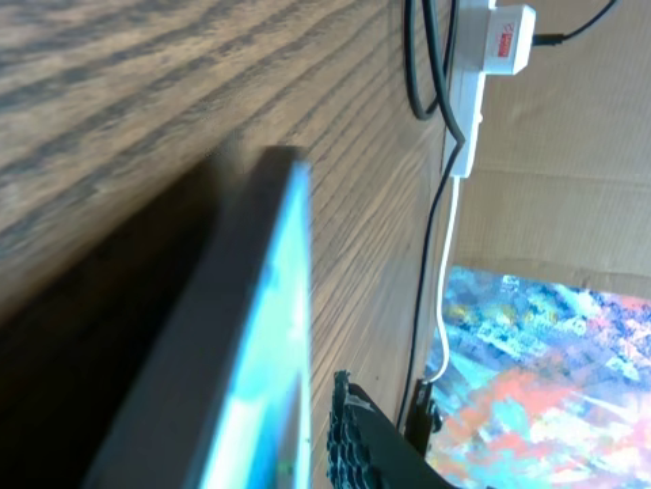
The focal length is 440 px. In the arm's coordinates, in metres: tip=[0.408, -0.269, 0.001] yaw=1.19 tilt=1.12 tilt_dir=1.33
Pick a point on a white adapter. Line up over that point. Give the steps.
White adapter: pixel (495, 29)
Spot straight below the gripper: (225, 382)
Offset right in the picture ≈ 0.347 m
Offset up in the picture ≈ 0.113 m
Picture right, in the arm's axes = (cos(yaw), sin(yaw)) = (cos(1.19), sin(1.19)) = (0.372, 0.928)
Picture up, in the arm's axes = (-sin(yaw), cos(yaw)) = (-0.928, 0.372)
Move = offset right * picture right + offset up * picture up = 0.347 * (0.372, 0.928) + 0.113 * (-0.928, 0.372) = (0.024, 0.364) m
Goal = tip + move = (0.408, -0.269) + (0.024, 0.364) = (0.432, 0.095) m
Distance to move = sqrt(0.024^2 + 0.364^2) = 0.365 m
Lined up already (within 0.02 m)? 0.365 >= 0.02, so no
